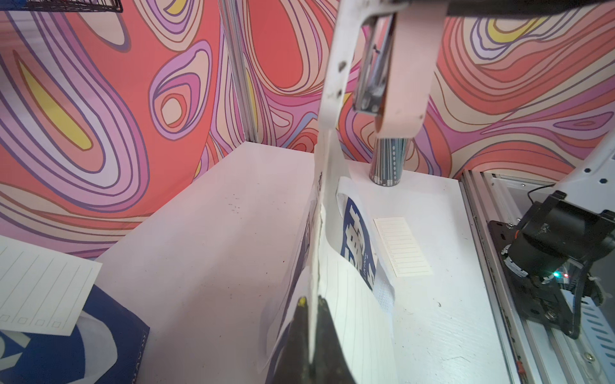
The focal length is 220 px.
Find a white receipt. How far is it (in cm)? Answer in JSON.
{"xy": [408, 261], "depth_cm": 40.9}
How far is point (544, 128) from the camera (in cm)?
51.8
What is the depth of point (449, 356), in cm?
29.6
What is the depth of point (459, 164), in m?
0.632
